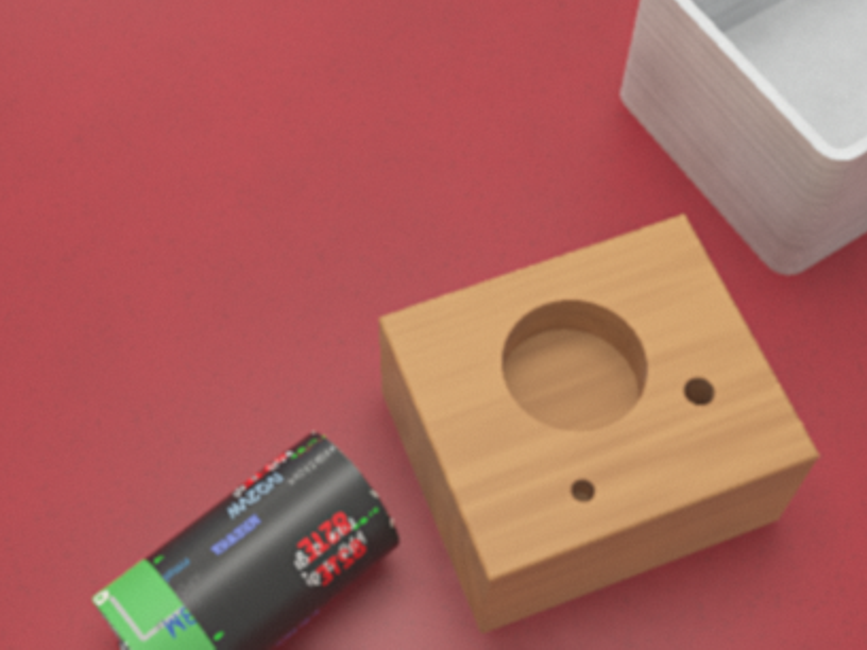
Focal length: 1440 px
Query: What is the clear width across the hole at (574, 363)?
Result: 3 centimetres.
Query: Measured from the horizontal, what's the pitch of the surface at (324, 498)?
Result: 9°.
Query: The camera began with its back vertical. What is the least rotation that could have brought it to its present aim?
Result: 63°.
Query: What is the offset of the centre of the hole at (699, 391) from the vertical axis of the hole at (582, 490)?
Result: 4 centimetres.
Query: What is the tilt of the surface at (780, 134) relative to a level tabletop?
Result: 90°.
